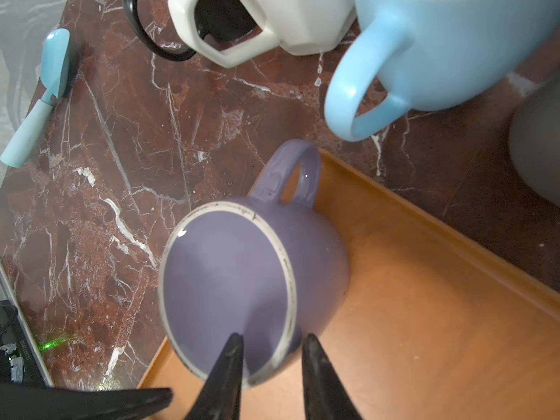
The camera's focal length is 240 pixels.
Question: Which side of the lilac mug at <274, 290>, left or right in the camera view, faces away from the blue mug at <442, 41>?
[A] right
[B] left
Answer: [B] left

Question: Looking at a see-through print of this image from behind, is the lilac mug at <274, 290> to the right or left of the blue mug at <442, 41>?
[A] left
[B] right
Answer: [B] right

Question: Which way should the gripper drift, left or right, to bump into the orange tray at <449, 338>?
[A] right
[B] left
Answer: [A] right

